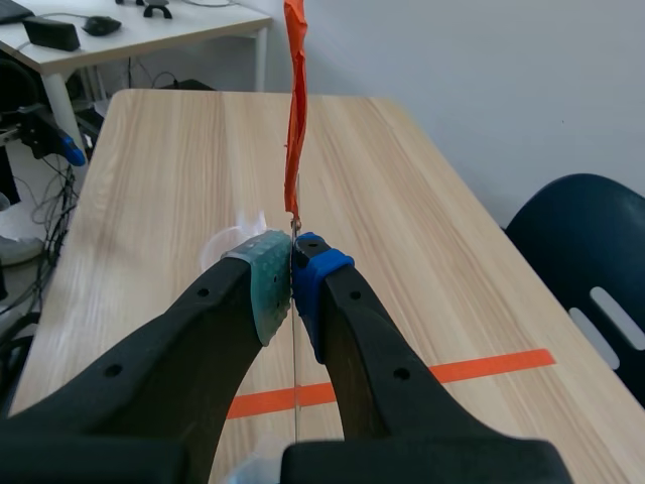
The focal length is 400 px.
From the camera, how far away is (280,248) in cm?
11.7

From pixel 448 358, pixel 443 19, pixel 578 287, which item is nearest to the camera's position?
pixel 448 358

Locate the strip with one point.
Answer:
(292, 112)

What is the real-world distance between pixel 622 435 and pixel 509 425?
0.12 metres

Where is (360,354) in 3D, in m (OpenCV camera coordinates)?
(0.006, 0.020, 0.070)

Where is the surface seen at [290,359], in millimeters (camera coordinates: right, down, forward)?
(-39, 121, 399)

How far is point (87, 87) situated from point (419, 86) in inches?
70.57

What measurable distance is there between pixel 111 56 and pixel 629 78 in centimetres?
111.9

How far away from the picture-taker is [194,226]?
20.54 inches

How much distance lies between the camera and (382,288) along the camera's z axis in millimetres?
485

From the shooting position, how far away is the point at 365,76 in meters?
1.15

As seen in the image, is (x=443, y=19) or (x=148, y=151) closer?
(x=148, y=151)

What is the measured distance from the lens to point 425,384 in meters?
0.06

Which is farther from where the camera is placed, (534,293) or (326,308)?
(534,293)

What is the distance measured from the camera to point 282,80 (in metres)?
1.36

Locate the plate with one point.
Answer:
(224, 245)

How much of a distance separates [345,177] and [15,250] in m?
1.21

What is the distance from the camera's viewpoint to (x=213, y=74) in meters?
1.46

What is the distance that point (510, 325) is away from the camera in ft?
1.54
